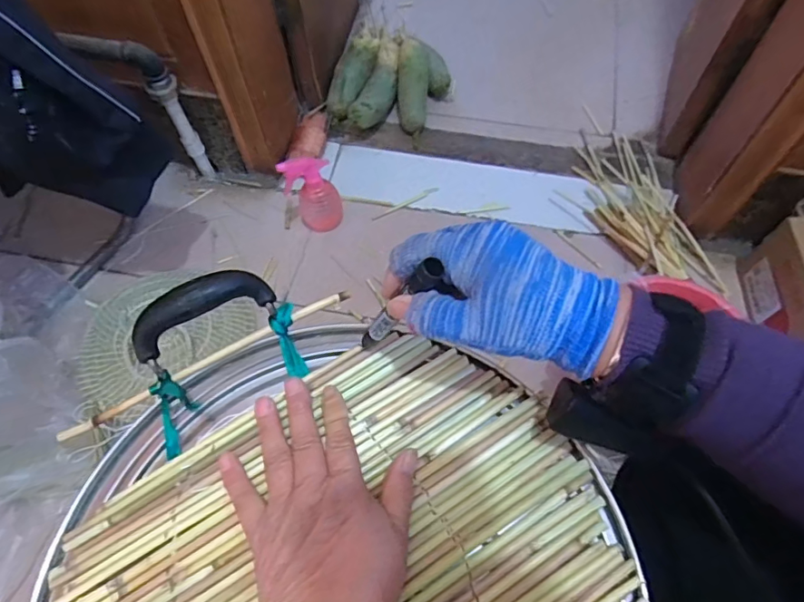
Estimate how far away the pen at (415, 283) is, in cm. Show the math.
Edge pixels: (361, 341), (442, 265)
Physical size parallel to the image plane ≈ 7.4 cm
Size in the image = √((442 − 361)² + (341 − 265)²) = 111 px
Focal length ≈ 510 px
Depth = focal length × physical size ÷ size in the image = 510 × 7.4 ÷ 111 = 34.0 cm
